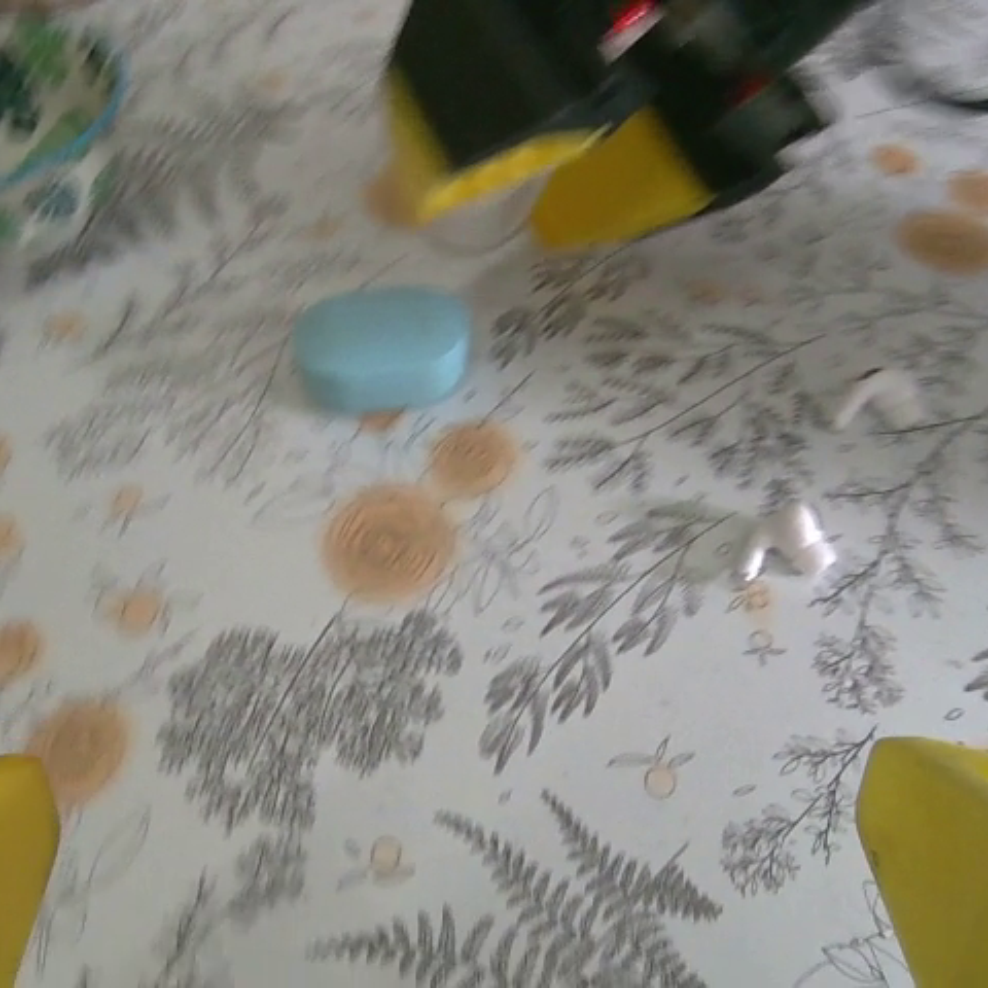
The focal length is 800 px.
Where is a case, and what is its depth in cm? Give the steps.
Location: (381, 346)
Opposite edges: (292, 359), (470, 341)
Apparent size = √((470 − 292)² + (359 − 341)²) = 179 px
Actual size ≈ 5.9 cm
Depth = focal length × actual size / apparent size = 800 × 5.9 / 179 = 26.4 cm
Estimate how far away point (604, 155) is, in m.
0.28
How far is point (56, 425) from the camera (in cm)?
28.3
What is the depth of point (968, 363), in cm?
28.6
